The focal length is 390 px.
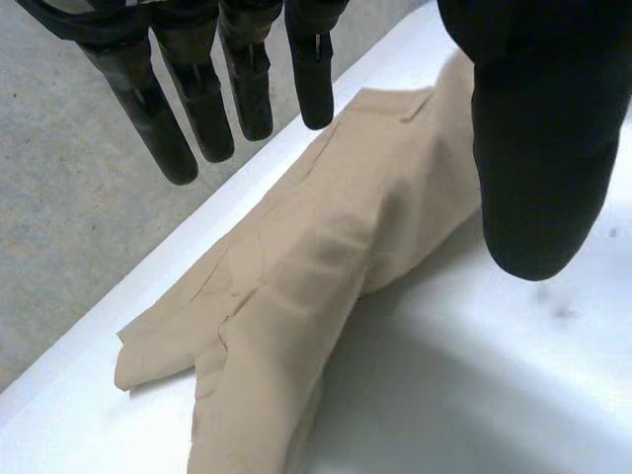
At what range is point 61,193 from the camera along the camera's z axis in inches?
25.34

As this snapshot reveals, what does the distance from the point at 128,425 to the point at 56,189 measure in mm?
462

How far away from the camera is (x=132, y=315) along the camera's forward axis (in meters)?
0.555

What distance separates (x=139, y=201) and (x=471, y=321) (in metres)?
0.638

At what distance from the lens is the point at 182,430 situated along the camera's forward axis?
0.306 m

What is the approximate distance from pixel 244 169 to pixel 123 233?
0.253 meters

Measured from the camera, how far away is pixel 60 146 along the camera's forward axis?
632 mm

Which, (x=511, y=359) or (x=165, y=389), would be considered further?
(x=165, y=389)

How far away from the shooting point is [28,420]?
1.617ft

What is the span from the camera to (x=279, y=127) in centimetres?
81.7

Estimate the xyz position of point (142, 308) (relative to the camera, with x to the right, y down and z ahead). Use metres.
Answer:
(-0.249, 0.098, 0.552)

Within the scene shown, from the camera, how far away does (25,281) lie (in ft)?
2.093

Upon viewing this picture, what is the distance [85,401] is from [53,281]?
0.310 meters

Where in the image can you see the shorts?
(296, 296)

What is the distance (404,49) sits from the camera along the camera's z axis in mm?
710

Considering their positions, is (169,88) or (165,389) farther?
(169,88)

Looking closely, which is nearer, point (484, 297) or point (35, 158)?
point (484, 297)

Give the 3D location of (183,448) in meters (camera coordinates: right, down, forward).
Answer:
(-0.101, 0.158, 0.291)
